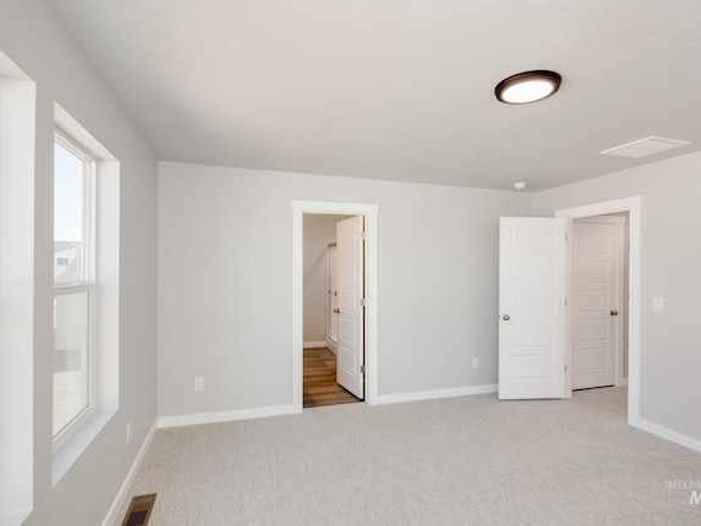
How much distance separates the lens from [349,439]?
136 inches

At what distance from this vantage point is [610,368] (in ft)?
16.4

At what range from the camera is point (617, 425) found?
370 cm

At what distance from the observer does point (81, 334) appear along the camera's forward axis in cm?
224

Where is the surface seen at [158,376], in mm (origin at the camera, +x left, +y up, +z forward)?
(1694, -1001, 3724)

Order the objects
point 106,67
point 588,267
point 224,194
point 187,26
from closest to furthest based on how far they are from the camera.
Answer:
1. point 187,26
2. point 106,67
3. point 224,194
4. point 588,267

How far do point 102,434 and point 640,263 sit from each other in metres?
4.26

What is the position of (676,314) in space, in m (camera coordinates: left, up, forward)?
(-2.72, -0.43, 3.39)

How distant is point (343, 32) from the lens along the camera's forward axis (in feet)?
5.48

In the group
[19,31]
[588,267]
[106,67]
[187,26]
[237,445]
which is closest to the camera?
[19,31]

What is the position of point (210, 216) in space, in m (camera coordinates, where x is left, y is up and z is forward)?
(1.29, 0.43, 3.88)

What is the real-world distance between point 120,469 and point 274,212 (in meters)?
2.40

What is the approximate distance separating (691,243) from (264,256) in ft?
12.0

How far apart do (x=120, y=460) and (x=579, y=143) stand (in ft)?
12.2

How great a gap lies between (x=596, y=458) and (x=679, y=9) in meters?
2.91

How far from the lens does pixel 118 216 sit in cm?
244

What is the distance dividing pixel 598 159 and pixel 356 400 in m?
3.28

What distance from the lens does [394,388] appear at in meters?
4.42

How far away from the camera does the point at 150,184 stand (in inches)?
134

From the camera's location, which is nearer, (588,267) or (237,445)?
(237,445)

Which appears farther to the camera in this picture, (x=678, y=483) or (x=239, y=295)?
(x=239, y=295)

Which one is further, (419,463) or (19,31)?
(419,463)

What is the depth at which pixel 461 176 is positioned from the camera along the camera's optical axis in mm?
4188
